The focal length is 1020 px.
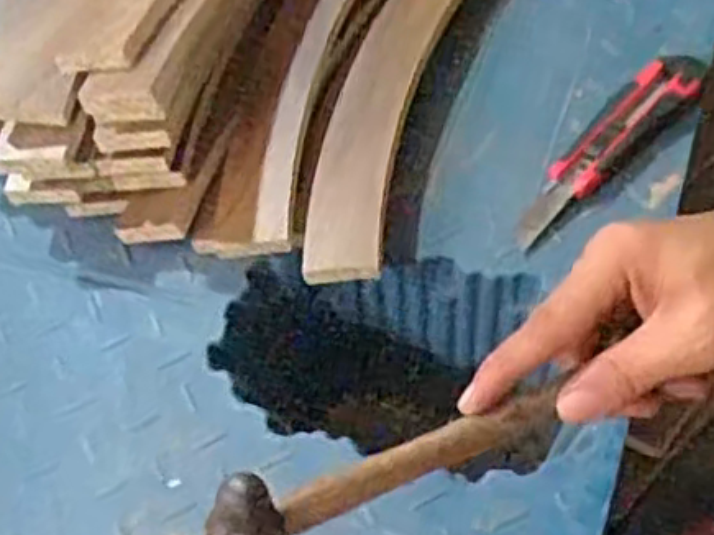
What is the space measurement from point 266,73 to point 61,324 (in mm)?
211

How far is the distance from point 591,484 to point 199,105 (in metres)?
0.33

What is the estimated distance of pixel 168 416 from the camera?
0.59 metres

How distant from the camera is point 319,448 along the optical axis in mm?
565

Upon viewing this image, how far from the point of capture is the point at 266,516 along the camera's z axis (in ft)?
1.35

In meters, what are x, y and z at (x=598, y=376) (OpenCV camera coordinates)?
(0.106, 0.048, 0.441)

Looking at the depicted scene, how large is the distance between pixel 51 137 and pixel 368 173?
0.19 m

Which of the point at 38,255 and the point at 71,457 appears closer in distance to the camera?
the point at 71,457

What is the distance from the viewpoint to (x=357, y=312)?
2.168ft

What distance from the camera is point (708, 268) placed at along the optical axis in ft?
1.43

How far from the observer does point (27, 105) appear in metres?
0.63

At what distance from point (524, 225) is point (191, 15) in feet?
0.80

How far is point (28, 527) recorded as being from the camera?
1.845 feet

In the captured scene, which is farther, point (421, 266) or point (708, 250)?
point (421, 266)

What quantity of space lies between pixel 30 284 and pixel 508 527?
34.0 centimetres

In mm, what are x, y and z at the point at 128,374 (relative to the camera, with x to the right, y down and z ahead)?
(-134, 64, 615)

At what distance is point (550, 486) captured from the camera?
21.30 inches

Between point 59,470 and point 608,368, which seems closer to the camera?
point 608,368

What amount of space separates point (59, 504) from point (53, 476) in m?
0.02

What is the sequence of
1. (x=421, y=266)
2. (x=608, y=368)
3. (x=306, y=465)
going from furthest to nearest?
(x=421, y=266) → (x=306, y=465) → (x=608, y=368)

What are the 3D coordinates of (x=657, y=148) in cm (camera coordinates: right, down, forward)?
(19.4, -7.7, 65.0)

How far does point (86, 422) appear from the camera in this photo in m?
0.60

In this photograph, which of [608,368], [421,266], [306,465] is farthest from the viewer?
[421,266]
